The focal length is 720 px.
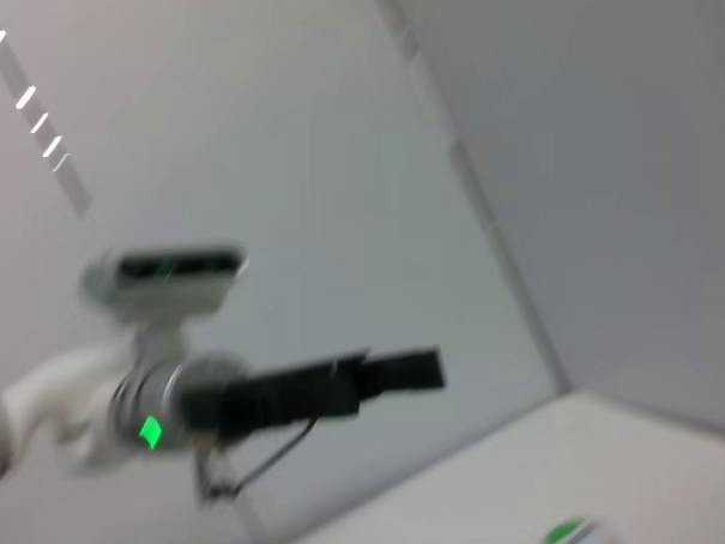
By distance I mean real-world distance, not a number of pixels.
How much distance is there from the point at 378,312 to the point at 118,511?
1.169 feet

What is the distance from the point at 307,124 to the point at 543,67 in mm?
282

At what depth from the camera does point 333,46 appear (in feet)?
2.705

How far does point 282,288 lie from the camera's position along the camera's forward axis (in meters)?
0.823

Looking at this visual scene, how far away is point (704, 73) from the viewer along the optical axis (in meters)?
0.509

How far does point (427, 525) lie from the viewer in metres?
0.739

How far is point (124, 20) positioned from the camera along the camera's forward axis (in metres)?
0.780

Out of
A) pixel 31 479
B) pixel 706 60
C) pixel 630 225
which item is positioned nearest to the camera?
pixel 706 60

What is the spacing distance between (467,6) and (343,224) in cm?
27.1

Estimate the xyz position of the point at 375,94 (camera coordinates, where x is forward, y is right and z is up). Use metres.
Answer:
(0.842, 0.015, 0.207)

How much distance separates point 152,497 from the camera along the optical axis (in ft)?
2.650

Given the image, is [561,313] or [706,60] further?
[561,313]

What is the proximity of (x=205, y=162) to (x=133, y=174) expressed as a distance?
0.250ft

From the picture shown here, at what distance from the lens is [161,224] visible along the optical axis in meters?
0.791

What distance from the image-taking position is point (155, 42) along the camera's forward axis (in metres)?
0.787

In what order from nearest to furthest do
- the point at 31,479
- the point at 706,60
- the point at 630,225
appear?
the point at 706,60, the point at 630,225, the point at 31,479

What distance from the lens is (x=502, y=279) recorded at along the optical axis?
0.904 m

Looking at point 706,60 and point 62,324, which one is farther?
point 62,324

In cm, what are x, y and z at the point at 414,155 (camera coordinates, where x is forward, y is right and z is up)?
(85.3, 6.1, 13.8)

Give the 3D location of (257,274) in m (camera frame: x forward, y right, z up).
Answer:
(0.820, -0.119, -0.003)

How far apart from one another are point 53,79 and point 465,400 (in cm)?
57.5

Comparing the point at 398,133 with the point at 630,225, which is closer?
the point at 630,225

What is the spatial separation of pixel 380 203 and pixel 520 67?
0.765 feet
